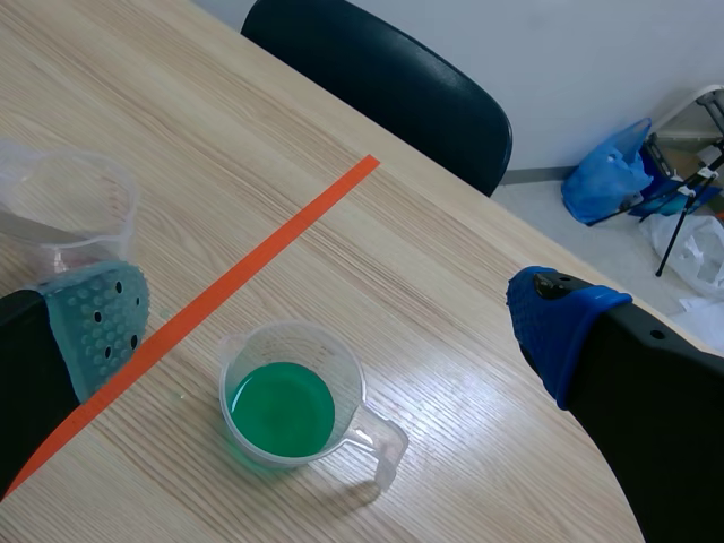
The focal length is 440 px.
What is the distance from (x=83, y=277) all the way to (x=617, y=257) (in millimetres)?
2027

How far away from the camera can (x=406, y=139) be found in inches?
24.73

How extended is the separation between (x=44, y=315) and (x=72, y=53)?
578mm

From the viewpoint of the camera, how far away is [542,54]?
1276 mm

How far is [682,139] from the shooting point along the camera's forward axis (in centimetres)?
192.7

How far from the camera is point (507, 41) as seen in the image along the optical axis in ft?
3.901

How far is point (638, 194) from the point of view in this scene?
1.805m

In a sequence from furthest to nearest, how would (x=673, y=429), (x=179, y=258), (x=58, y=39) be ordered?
1. (x=58, y=39)
2. (x=179, y=258)
3. (x=673, y=429)

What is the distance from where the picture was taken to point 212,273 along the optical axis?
0.405 metres

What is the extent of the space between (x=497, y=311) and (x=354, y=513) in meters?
0.252

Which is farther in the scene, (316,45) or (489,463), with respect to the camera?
(316,45)

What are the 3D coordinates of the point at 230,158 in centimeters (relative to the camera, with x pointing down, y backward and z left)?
(-12.2, -48.9, 15.3)

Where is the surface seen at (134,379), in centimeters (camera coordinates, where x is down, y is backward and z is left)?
(8.4, -33.4, 17.9)

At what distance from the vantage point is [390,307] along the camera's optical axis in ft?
1.445

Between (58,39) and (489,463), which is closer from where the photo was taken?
(489,463)

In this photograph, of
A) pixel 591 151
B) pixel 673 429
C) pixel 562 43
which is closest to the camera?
pixel 673 429

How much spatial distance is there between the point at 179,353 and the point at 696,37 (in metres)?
1.860

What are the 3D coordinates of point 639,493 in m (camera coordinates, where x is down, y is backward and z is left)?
(0.039, -0.076, -0.047)

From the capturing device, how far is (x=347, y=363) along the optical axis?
30.9 centimetres

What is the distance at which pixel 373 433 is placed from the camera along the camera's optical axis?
0.293 metres

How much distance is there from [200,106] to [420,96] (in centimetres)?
28.7

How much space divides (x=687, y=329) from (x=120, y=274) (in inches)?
81.12

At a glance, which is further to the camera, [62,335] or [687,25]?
[687,25]
